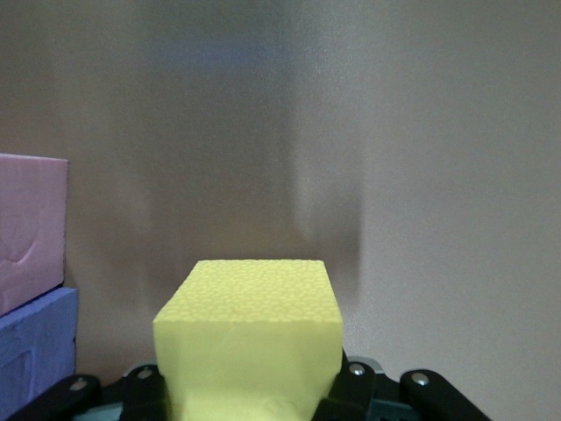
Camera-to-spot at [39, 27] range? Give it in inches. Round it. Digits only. 6
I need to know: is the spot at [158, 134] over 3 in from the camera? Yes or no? yes
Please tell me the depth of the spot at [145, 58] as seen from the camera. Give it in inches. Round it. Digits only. 6
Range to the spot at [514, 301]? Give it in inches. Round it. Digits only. 7
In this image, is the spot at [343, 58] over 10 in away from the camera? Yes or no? no
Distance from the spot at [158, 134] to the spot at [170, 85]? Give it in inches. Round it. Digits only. 1
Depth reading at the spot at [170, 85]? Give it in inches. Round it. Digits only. 6
